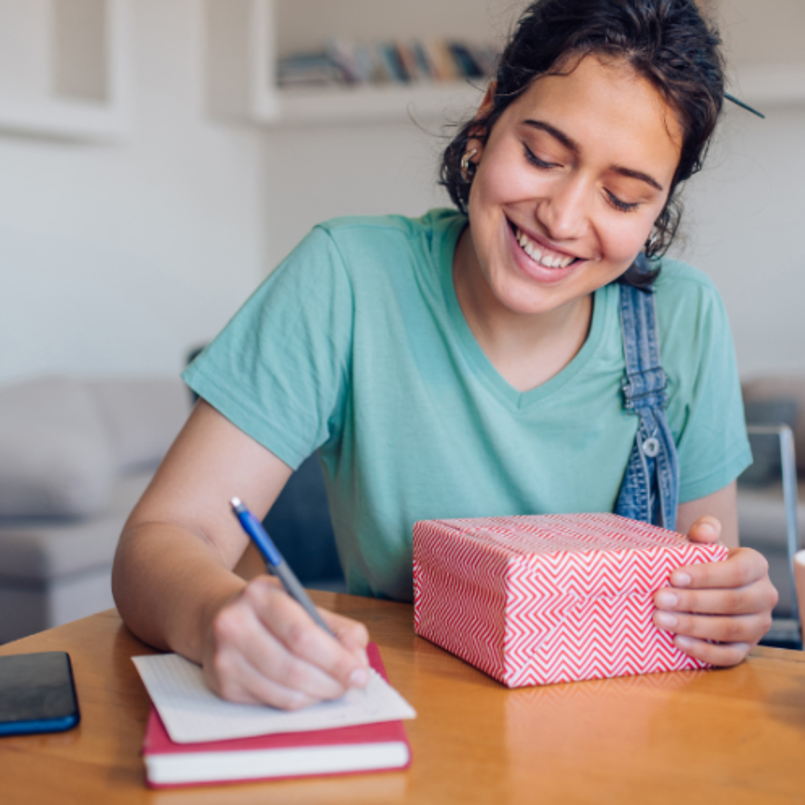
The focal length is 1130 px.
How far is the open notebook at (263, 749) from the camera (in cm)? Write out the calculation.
Edges: (142, 747), (410, 761)
True span ~ 14.9 cm
Apparent span = sqrt((410 - 142)**2 + (761 - 747)**2) = 268 px
Depth = focal length * true span / apparent span = 1130 * 14.9 / 268 = 62.8 cm
